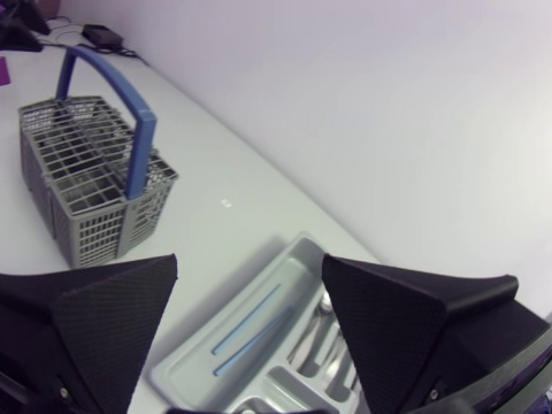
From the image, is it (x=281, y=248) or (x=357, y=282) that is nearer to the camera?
(x=357, y=282)

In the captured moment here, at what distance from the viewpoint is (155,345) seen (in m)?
0.25

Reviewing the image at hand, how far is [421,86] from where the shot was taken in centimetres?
49.9

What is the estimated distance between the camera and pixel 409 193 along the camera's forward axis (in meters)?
0.60

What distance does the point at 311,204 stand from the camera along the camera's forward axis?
2.284 feet

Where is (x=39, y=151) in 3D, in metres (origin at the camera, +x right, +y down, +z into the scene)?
(-0.253, -0.057, 0.191)

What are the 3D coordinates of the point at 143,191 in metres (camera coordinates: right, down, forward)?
(-0.137, -0.015, 0.245)

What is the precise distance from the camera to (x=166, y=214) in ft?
1.31

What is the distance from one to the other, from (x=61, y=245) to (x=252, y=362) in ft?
0.91

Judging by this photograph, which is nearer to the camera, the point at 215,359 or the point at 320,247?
the point at 215,359

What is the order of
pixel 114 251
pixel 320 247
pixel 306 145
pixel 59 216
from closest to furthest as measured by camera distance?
1. pixel 59 216
2. pixel 114 251
3. pixel 320 247
4. pixel 306 145

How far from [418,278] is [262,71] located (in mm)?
716

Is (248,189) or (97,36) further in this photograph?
(97,36)

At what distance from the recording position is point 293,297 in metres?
0.42

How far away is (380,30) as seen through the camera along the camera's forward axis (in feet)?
1.60

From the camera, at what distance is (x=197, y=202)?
1.510 feet

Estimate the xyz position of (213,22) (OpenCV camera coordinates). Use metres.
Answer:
(-0.184, -0.575, 0.650)

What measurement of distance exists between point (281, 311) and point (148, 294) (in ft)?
1.13

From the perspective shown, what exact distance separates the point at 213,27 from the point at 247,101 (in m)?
0.28

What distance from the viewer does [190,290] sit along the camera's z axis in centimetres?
33.0

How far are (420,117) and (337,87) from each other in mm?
219

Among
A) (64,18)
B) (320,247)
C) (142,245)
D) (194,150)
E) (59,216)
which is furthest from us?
(64,18)

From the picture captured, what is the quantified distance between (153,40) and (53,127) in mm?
770
